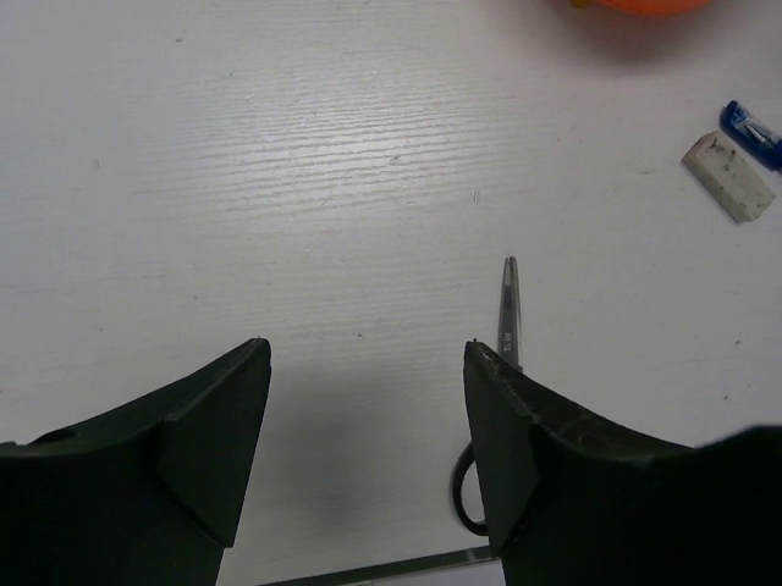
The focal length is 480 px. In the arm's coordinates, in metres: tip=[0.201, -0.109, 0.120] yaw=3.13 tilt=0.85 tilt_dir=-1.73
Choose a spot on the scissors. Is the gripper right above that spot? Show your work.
Scissors: at (508, 335)
Going straight down, the gripper lands at: (339, 320)
Offset right in the image ≈ 0.095 m
Offset up in the image ≈ -0.010 m
Image right, in the arm's axes = (cos(yaw), sin(yaw)) = (cos(3.13), sin(3.13)) = (-1.000, 0.012)
Image up, in the arm's axes = (-sin(yaw), cos(yaw)) = (-0.012, -1.000)
Move = offset right · image right + offset up · image up = 0.095 · (-1.000, 0.012) + (-0.010) · (-0.012, -1.000) = (-0.095, 0.011) m
Target = tip + move = (0.201, -0.109) + (-0.095, 0.011) = (0.106, -0.098) m
Length of the move = √((-0.095)² + 0.011²) = 0.096 m
Lined up (within 0.02 m)? 0.096 ≥ 0.02, so no
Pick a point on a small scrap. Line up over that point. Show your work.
Small scrap: at (715, 161)
Going straight down, the gripper lands at: (339, 320)
Offset right in the image ≈ 0.211 m
Offset up in the image ≈ 0.088 m
Image right, in the arm's axes = (cos(yaw), sin(yaw)) = (cos(3.13), sin(3.13)) = (-1.000, 0.012)
Image up, in the arm's axes = (-sin(yaw), cos(yaw)) = (-0.012, -1.000)
Move = offset right · image right + offset up · image up = 0.211 · (-1.000, 0.012) + 0.088 · (-0.012, -1.000) = (-0.212, -0.085) m
Target = tip + move = (0.201, -0.109) + (-0.212, -0.085) = (-0.011, -0.194) m
Length of the move = √((-0.212)² + (-0.085)²) = 0.228 m
Lined up to begin with (within 0.02 m)? 0.228 ≥ 0.02, so no
